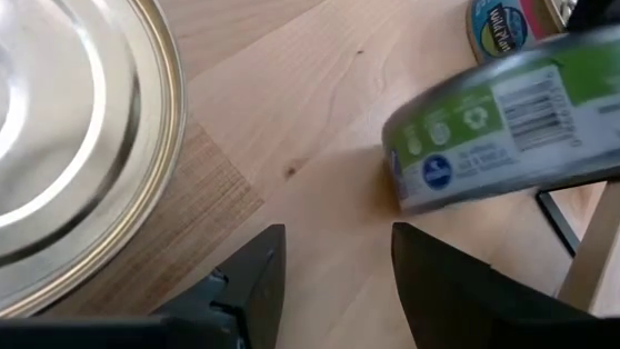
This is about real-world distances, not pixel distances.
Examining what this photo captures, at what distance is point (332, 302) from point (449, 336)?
2.20 inches

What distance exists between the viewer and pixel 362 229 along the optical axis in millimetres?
138

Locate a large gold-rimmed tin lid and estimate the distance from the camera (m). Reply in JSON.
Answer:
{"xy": [35, 147], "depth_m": 0.088}

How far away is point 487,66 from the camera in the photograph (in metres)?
0.100

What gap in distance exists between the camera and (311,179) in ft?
0.436

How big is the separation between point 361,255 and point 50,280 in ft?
0.315

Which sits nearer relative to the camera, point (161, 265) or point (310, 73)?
point (161, 265)

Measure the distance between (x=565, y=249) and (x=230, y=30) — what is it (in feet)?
0.685

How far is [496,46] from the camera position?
0.642 ft

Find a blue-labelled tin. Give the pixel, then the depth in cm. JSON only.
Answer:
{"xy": [503, 25], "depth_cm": 18.9}

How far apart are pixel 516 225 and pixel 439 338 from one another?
13.4cm

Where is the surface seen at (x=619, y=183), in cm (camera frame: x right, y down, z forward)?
(14.3, 0.4, 17.1)

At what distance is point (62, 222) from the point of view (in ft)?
0.277

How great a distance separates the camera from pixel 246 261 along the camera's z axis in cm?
7.8

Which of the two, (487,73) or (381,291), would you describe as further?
(381,291)

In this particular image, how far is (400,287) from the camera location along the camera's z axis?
0.099m

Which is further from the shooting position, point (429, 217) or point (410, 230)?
point (429, 217)

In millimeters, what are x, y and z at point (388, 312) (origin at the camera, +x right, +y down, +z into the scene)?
(29, 51, 135)

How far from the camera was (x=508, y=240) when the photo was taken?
0.181 meters
